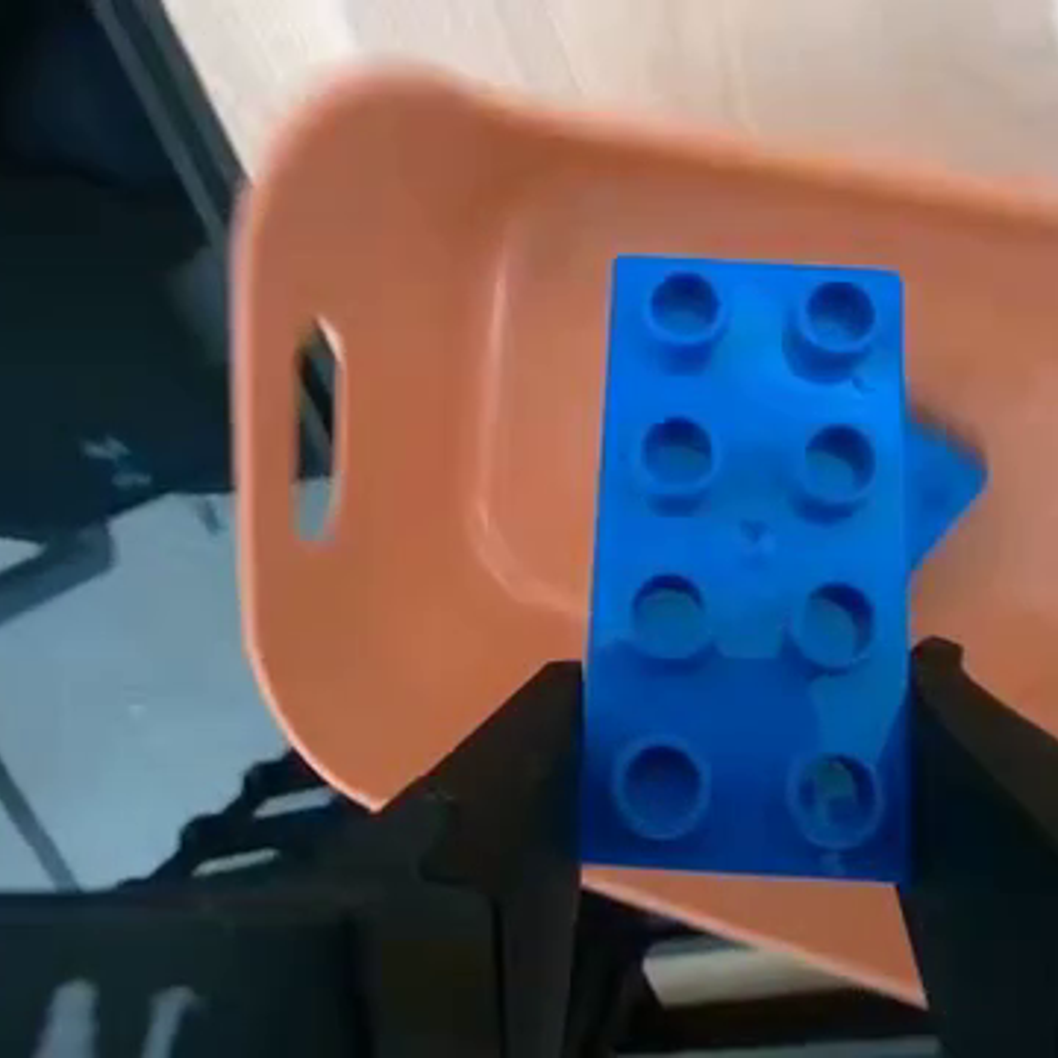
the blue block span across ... 3.1 cm.
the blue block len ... 6.0 cm.
